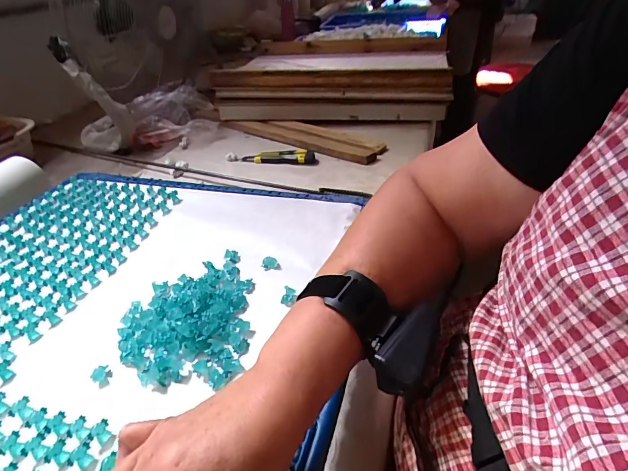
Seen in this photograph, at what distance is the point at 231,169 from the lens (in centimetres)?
88.1

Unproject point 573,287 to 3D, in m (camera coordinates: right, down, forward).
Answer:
(0.119, 0.024, 0.177)

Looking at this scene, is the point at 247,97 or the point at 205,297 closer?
the point at 205,297

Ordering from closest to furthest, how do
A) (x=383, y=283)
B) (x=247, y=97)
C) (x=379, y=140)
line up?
(x=383, y=283) → (x=379, y=140) → (x=247, y=97)

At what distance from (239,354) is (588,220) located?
1.043 feet

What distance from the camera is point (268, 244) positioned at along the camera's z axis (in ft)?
1.715

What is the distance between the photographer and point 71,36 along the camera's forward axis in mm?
858

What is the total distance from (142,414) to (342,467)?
188mm

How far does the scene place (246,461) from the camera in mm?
220

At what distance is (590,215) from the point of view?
0.181m

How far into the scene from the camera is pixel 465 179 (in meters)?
0.283

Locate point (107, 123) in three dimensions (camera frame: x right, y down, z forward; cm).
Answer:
(-54.5, -29.4, 101.9)

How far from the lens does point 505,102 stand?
266 mm

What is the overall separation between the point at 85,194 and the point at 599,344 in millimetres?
742

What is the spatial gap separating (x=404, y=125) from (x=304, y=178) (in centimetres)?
33.8

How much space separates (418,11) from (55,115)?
6.739 feet

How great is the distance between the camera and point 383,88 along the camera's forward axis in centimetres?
91.7

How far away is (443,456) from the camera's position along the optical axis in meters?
0.268

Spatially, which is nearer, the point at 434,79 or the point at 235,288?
the point at 235,288

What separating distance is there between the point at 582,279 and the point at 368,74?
0.830 m

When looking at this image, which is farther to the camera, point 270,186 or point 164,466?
point 270,186

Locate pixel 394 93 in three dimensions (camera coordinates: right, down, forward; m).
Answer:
(0.192, -0.340, 0.928)

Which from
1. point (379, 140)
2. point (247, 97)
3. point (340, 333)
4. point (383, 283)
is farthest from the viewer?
point (247, 97)
